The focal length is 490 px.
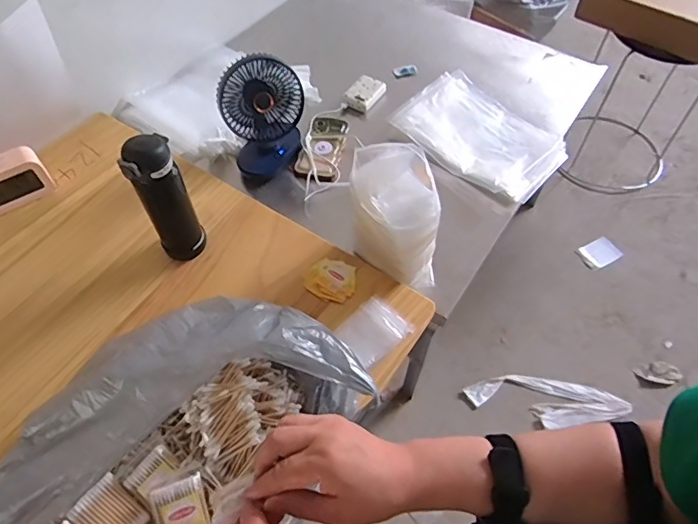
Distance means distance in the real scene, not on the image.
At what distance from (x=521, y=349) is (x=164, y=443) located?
0.963 metres

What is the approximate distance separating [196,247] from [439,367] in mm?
706

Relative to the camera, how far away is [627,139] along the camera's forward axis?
177.2 cm

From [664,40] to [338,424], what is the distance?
1380mm

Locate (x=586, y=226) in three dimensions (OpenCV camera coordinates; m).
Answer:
(0.726, -0.109, 1.504)

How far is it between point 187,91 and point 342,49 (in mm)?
412

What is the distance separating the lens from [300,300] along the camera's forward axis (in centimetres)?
74.8

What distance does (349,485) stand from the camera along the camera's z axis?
38.0cm

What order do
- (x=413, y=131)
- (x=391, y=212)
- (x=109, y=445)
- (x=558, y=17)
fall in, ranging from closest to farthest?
(x=109, y=445) < (x=391, y=212) < (x=413, y=131) < (x=558, y=17)

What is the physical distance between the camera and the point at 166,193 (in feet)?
2.267

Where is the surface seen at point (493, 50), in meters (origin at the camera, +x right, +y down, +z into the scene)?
(0.364, -0.534, 1.243)

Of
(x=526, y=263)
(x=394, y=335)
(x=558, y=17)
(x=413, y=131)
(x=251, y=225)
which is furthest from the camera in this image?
(x=558, y=17)

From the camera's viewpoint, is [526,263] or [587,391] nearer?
[587,391]

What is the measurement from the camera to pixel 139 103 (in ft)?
3.443

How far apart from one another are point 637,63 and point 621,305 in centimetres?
118.3

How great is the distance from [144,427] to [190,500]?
3.70 inches

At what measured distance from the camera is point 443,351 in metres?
1.253

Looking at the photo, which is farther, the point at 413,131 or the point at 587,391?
the point at 587,391

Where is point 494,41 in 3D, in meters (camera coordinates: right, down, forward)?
(0.368, -0.556, 1.243)

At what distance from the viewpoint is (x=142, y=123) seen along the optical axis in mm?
989

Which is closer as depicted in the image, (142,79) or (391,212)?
(391,212)

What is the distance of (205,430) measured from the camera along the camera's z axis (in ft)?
1.857

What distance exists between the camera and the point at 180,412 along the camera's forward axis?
23.73 inches
